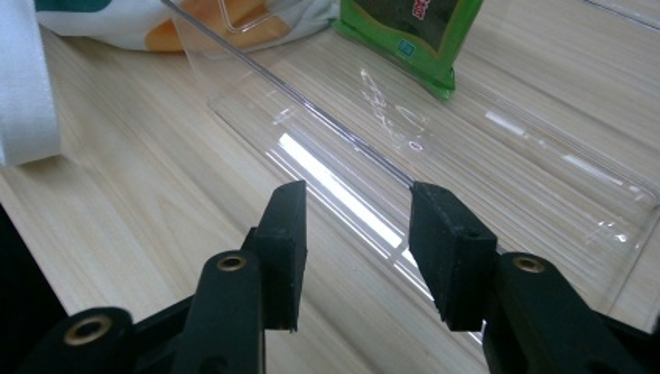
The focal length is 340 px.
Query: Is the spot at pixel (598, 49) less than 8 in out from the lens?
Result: Nope
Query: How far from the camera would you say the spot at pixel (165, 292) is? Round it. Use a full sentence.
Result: From the lens, the spot at pixel (165, 292) is about 7 in away.
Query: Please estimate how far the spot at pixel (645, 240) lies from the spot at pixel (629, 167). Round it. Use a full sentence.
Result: The spot at pixel (645, 240) and the spot at pixel (629, 167) are 2 in apart.
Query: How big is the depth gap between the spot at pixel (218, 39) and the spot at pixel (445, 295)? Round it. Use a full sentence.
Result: With the spot at pixel (445, 295) set to zero depth, the spot at pixel (218, 39) sits at 7 in.
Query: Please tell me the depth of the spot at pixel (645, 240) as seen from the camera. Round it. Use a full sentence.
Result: The camera is separated from the spot at pixel (645, 240) by 7 in.
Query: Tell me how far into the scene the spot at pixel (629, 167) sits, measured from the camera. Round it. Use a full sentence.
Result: In camera coordinates, the spot at pixel (629, 167) has a depth of 8 in.
